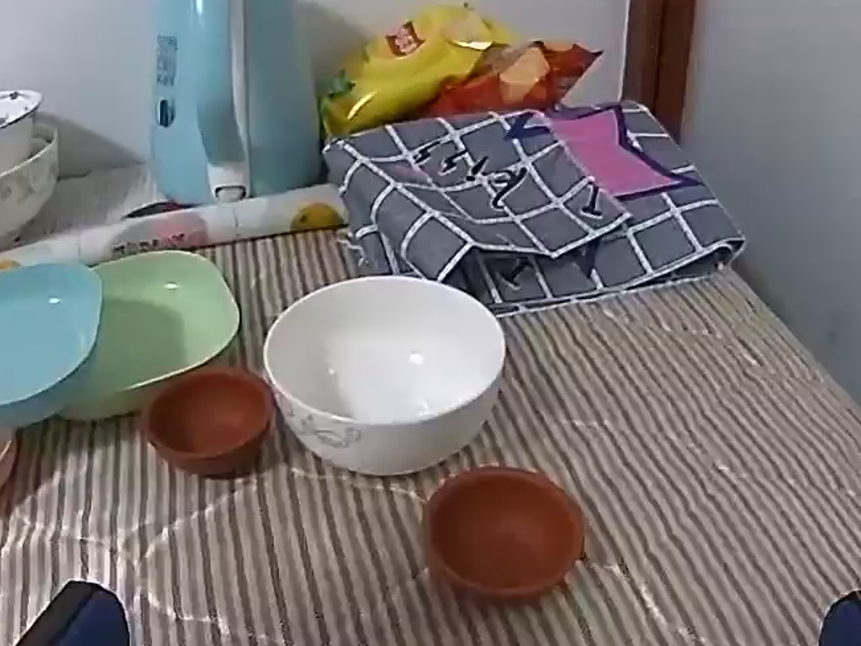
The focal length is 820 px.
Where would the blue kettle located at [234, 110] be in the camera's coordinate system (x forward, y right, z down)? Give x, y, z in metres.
(0.570, -0.180, -0.185)
